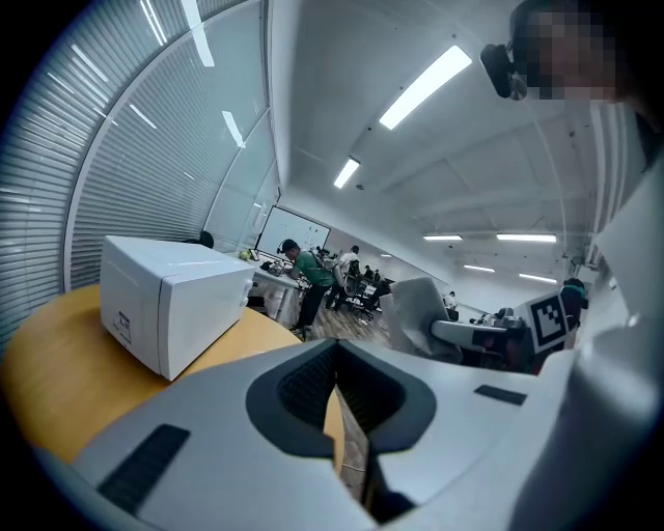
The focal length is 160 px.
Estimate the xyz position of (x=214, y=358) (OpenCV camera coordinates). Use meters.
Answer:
(-0.357, 0.280, 0.365)

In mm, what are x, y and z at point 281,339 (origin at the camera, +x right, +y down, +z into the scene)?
(-226, 328, 637)

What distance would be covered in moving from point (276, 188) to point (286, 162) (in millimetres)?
611

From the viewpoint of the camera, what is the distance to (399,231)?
4793mm

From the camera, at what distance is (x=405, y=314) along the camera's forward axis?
0.726 feet

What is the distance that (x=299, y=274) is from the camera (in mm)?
1946

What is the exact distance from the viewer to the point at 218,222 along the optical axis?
1364 millimetres

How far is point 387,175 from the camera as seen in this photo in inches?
134.09

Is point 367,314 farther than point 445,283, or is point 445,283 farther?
point 445,283

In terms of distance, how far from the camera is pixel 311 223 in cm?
289.2

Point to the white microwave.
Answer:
(171, 301)

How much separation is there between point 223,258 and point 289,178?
416.6 centimetres

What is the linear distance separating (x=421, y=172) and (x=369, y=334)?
3.635 m

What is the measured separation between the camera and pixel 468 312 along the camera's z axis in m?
4.532

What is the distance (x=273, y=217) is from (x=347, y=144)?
2.073 m

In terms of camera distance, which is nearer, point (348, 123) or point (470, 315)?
point (348, 123)

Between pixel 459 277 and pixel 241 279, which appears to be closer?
pixel 241 279

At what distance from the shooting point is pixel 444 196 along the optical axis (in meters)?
3.176
